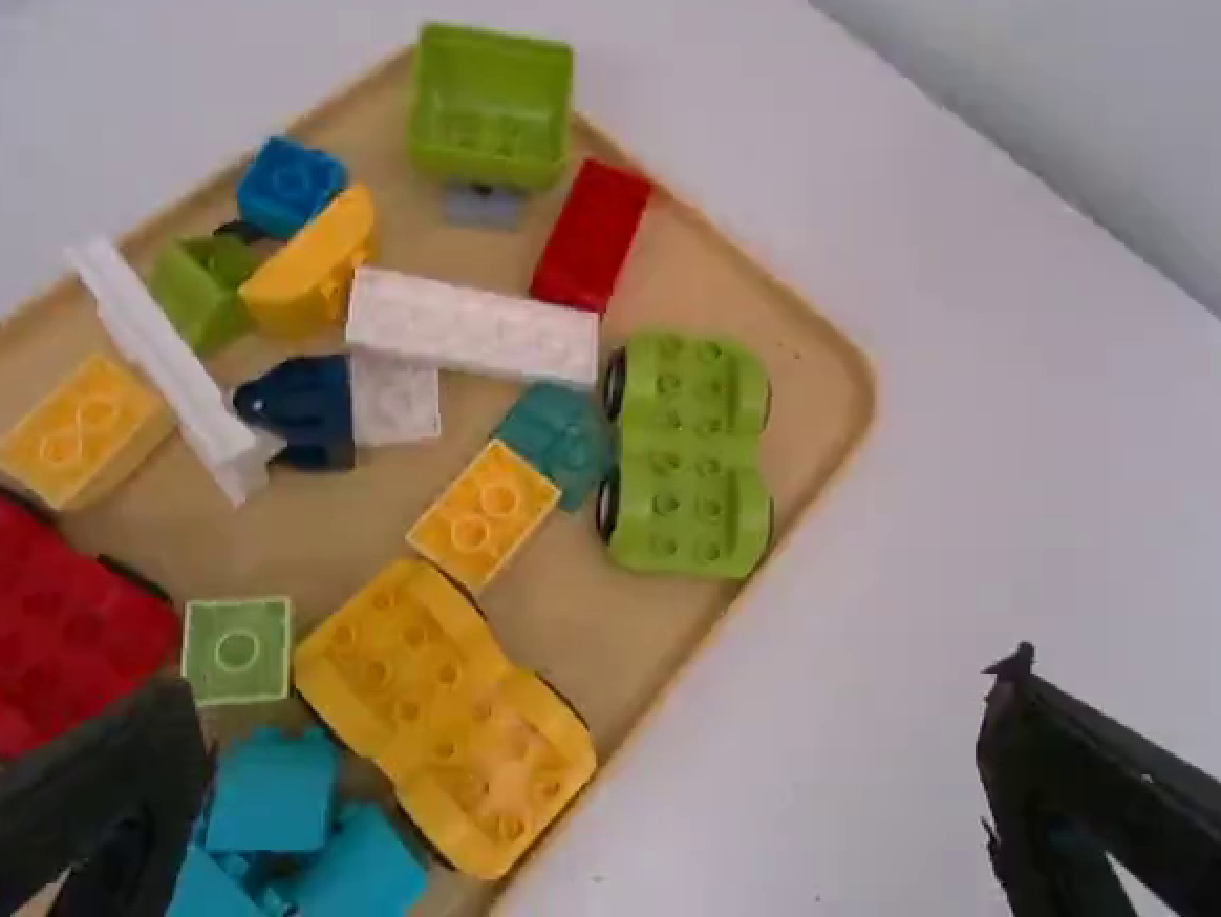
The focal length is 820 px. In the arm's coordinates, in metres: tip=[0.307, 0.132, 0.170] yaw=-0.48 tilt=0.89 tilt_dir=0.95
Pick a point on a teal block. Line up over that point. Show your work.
Teal block: at (554, 439)
Spot straight below the gripper: (495, 763)
Gap right in the image ~ 0.018 m
Gap up in the image ~ 0.114 m
Image right, in the arm's axes = (cos(yaw), sin(yaw)) = (cos(-0.48), sin(-0.48)) = (0.887, -0.462)
Image up, in the arm's axes = (-sin(yaw), cos(yaw)) = (0.462, 0.887)
Move = gap right * image right + gap up * image up = 0.018 * (0.887, -0.462) + 0.114 * (0.462, 0.887) = (0.069, 0.093) m
Target = tip + move = (0.307, 0.132) + (0.069, 0.093) = (0.376, 0.225) m
Length of the move = sqrt(0.069**2 + 0.093**2) = 0.116 m
Lined up before moving (within 0.02 m)? 0.116 >= 0.02, so no
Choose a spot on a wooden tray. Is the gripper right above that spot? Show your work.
Wooden tray: at (825, 397)
Spot straight below the gripper: (495, 763)
Gap right in the image ~ 0.136 m
Gap up in the image ~ 0.146 m
Image right, in the arm's axes = (cos(yaw), sin(yaw)) = (cos(-0.48), sin(-0.48)) = (0.887, -0.462)
Image up, in the arm's axes = (-sin(yaw), cos(yaw)) = (0.462, 0.887)
Move = gap right * image right + gap up * image up = 0.136 * (0.887, -0.462) + 0.146 * (0.462, 0.887) = (0.188, 0.067) m
Target = tip + move = (0.307, 0.132) + (0.188, 0.067) = (0.495, 0.199) m
Length of the move = sqrt(0.188**2 + 0.067**2) = 0.200 m
Lined up (within 0.02 m)? 0.200 >= 0.02, so no
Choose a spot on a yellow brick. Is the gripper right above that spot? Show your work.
Yellow brick: at (483, 515)
Spot straight below the gripper: (495, 763)
Gap right in the image ~ -0.007 m
Gap up in the image ~ 0.081 m
Image right, in the arm's axes = (cos(yaw), sin(yaw)) = (cos(-0.48), sin(-0.48)) = (0.887, -0.462)
Image up, in the arm's axes = (-sin(yaw), cos(yaw)) = (0.462, 0.887)
Move = gap right * image right + gap up * image up = -0.007 * (0.887, -0.462) + 0.081 * (0.462, 0.887) = (0.031, 0.075) m
Target = tip + move = (0.307, 0.132) + (0.031, 0.075) = (0.338, 0.207) m
Length of the move = sqrt(0.031**2 + 0.075**2) = 0.081 m
Lined up (within 0.02 m)? 0.081 >= 0.02, so no
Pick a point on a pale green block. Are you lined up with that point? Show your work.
Pale green block: at (238, 649)
Spot straight below the gripper: (495, 763)
Gap right in the image ~ -0.083 m
Gap up in the image ~ 0.034 m
Image right, in the arm's axes = (cos(yaw), sin(yaw)) = (cos(-0.48), sin(-0.48)) = (0.887, -0.462)
Image up, in the arm's axes = (-sin(yaw), cos(yaw)) = (0.462, 0.887)
Move = gap right * image right + gap up * image up = -0.083 * (0.887, -0.462) + 0.034 * (0.462, 0.887) = (-0.058, 0.069) m
Target = tip + move = (0.307, 0.132) + (-0.058, 0.069) = (0.249, 0.201) m
Length of the move = sqrt((-0.058)**2 + 0.069**2) = 0.090 m
Lined up (within 0.02 m)? 0.090 >= 0.02, so no
